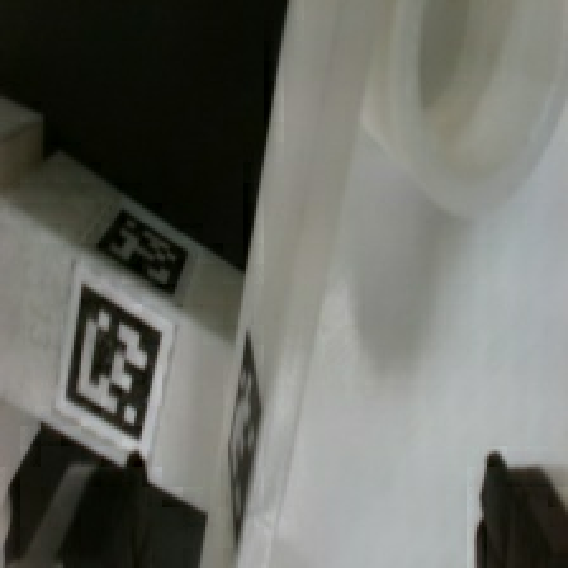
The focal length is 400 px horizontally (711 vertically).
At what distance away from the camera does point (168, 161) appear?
0.402 feet

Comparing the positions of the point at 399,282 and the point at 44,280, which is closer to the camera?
the point at 44,280

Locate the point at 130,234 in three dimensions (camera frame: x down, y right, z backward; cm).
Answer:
(-0.7, -4.4, -11.2)

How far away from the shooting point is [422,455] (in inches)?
5.75

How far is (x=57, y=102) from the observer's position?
0.118 meters

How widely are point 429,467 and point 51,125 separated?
141 mm

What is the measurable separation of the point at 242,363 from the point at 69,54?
7.3cm

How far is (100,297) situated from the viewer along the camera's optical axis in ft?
0.324

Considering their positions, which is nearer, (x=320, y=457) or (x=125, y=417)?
(x=125, y=417)

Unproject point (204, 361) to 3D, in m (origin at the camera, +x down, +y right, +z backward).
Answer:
(0.012, -0.022, -0.103)

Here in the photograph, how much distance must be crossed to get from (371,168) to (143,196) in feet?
0.232

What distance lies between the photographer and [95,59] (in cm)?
11.6

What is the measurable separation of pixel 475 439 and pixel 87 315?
12.9 cm

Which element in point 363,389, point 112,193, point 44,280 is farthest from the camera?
point 363,389

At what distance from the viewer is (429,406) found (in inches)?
5.59

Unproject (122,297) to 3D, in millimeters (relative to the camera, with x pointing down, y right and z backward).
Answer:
(3, -41, -99)

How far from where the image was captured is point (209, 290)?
11.4 cm

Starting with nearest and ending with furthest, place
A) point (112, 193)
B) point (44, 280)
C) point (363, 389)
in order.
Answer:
point (44, 280) < point (112, 193) < point (363, 389)

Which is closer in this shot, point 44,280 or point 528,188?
point 44,280

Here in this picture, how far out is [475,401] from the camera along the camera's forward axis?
14.3 centimetres

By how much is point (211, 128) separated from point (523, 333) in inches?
4.37

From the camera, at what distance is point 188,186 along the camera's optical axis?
12.4cm

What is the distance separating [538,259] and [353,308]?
6.1cm
